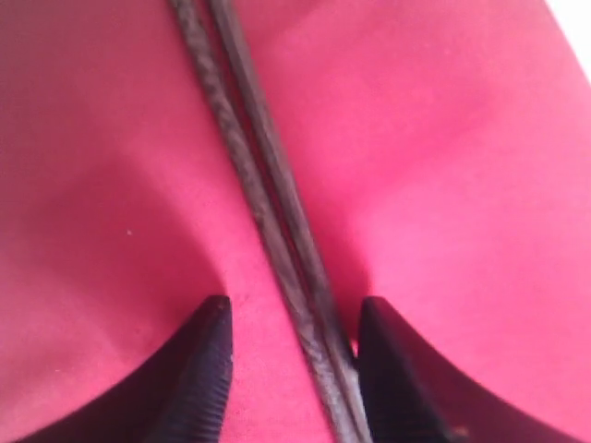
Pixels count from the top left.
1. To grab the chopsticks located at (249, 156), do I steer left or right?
From what I can see, left.
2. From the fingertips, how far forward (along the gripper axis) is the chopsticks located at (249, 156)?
Roughly 0.007 m.
